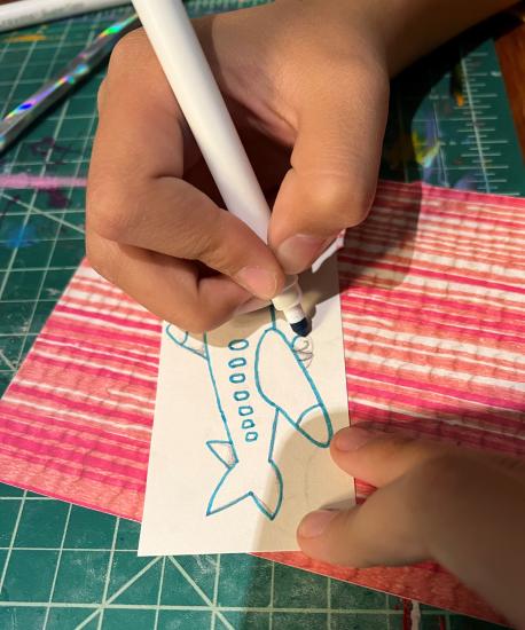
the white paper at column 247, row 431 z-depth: 0.307m
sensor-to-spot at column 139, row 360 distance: 0.329m
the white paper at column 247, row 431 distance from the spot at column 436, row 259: 0.105m
